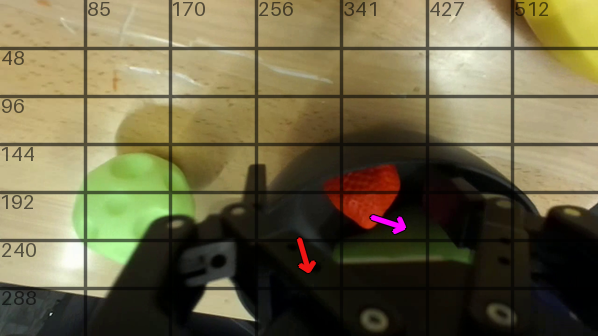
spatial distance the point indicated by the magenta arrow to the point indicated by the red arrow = 5.9 inches.
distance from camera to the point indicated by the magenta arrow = 8.5 inches.
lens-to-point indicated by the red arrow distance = 3.2 inches.
